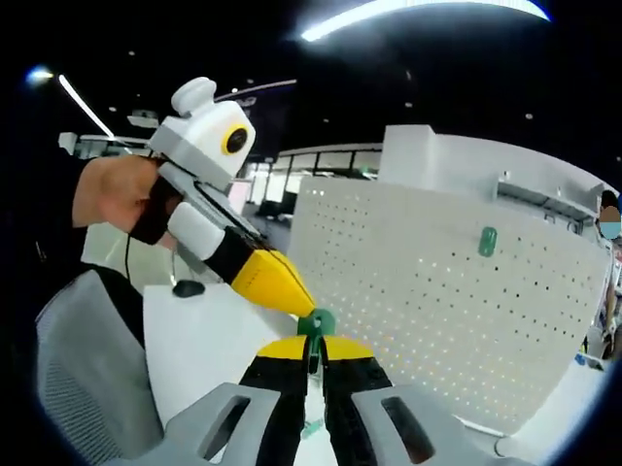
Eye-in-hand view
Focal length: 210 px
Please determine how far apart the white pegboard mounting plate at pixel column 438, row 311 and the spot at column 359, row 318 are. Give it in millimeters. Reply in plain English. 162 mm or so.
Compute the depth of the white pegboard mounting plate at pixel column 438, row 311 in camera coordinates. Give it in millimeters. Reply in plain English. Depth: 273 mm.
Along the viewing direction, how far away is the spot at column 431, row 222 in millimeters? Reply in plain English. 292 mm, roughly.
